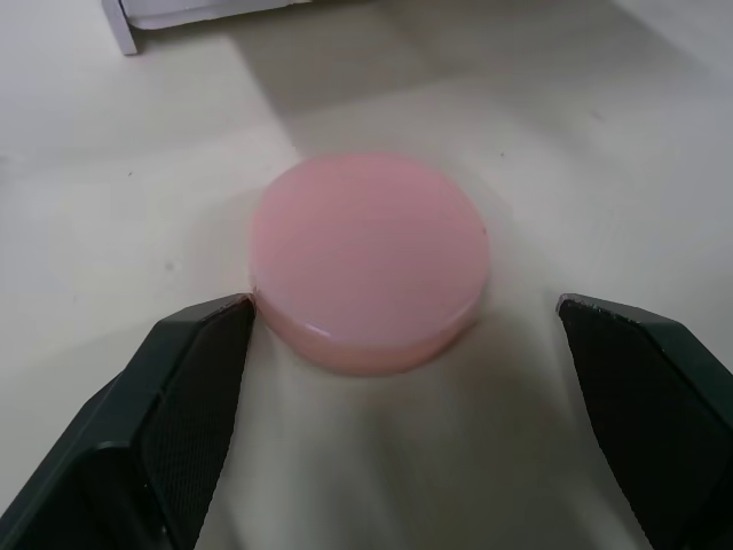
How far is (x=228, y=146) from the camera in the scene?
0.135 metres

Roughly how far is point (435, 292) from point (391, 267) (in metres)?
0.011

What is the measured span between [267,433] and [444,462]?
0.035m

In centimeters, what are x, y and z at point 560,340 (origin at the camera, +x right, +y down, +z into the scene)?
(4.5, 1.6, 10.1)

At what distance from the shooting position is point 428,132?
0.144 meters

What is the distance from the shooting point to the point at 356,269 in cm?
9.5

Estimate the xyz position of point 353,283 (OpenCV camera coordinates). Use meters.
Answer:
(-0.002, 0.003, 0.094)

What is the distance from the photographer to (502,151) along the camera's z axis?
0.141m

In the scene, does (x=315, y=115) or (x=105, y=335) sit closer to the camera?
(x=105, y=335)

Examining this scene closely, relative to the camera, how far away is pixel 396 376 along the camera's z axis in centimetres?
9.4

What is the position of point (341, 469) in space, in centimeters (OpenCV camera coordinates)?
(-0.4, 3.8, 8.6)

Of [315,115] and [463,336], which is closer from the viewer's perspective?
[463,336]

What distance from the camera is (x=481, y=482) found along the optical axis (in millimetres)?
85

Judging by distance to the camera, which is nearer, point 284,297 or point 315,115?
point 284,297

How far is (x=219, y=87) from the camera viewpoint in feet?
0.497

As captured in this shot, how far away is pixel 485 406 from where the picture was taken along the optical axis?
0.303 ft

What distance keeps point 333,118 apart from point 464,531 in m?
0.120

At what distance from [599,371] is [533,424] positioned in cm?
1.7

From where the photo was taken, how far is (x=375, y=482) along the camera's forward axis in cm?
8.5

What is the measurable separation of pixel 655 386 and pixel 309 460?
0.061 metres

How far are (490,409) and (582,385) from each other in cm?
2.0
